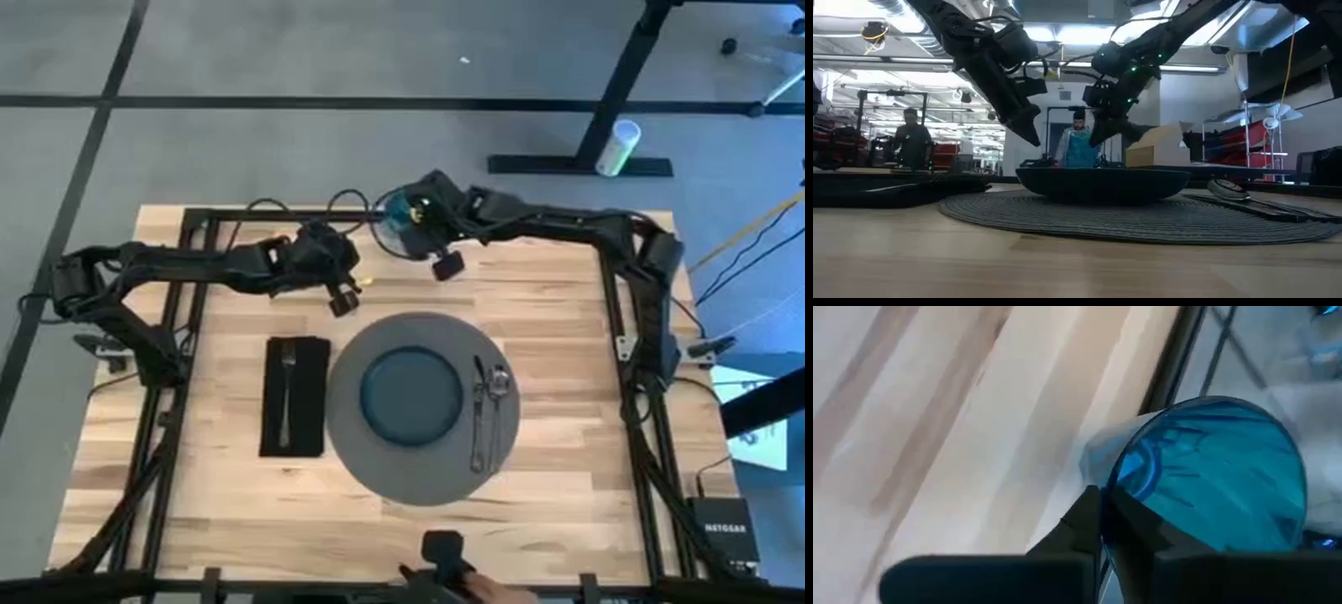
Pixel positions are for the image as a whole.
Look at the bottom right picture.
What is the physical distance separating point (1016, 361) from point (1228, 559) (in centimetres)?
18.4

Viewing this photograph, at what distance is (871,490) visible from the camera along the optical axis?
0.484ft

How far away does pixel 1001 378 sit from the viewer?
184 millimetres

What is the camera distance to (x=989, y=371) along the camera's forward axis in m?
0.18

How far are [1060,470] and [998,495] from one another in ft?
0.17

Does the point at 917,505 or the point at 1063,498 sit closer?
the point at 917,505

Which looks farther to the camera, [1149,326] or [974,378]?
[1149,326]

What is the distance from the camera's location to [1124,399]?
251 mm

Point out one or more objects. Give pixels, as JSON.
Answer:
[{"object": "cup", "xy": [1210, 473]}]

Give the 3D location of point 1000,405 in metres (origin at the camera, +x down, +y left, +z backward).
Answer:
(-0.035, 0.050, -0.185)

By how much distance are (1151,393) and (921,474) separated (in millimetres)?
212

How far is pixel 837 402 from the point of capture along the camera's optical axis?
13.7cm

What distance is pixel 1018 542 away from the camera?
7.92 inches

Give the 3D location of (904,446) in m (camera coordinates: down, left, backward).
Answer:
(-0.006, 0.098, -0.155)

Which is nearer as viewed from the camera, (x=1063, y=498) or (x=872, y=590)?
(x=872, y=590)

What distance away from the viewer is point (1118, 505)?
8.4 centimetres

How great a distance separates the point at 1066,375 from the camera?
213 mm

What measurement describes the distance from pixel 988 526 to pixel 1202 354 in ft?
1.02
